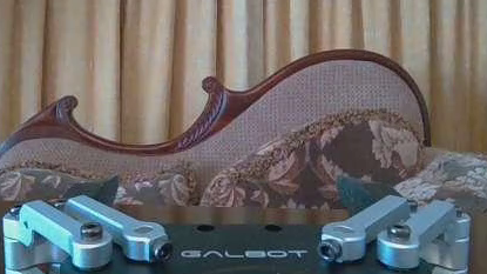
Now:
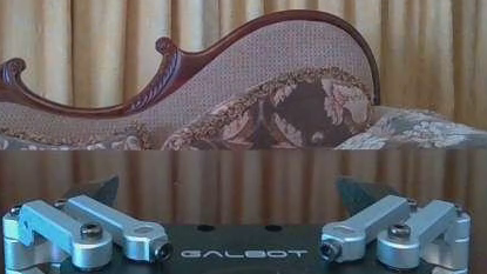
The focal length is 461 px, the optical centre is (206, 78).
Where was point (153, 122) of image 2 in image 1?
[199, 161]
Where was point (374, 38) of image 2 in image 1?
[423, 77]
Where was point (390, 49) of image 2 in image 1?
[440, 89]
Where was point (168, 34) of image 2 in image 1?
[214, 73]
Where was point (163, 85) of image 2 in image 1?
[209, 123]
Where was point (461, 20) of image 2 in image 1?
out of view
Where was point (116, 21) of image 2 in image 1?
[163, 59]
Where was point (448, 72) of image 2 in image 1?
out of view
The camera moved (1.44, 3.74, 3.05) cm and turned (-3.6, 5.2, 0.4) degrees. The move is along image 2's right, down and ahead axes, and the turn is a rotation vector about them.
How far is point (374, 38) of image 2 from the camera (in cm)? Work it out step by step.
Same point in image 1: (423, 77)
Lens distortion: small
With the camera's turn undone = (423, 77) rotated by (3.6, -5.2, -0.4) degrees = (374, 47)
Parallax in y = 47 − 38 = 9 px, too small to triangulate
Estimated depth ≈ 228.0 cm
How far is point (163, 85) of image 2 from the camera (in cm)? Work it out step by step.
Same point in image 1: (209, 123)
Lens distortion: small
With the camera's turn undone = (209, 123) rotated by (3.6, -5.2, -0.4) degrees = (167, 94)
Parallax in y = 94 − 85 = 9 px, too small to triangulate
Estimated depth ≈ 174.3 cm
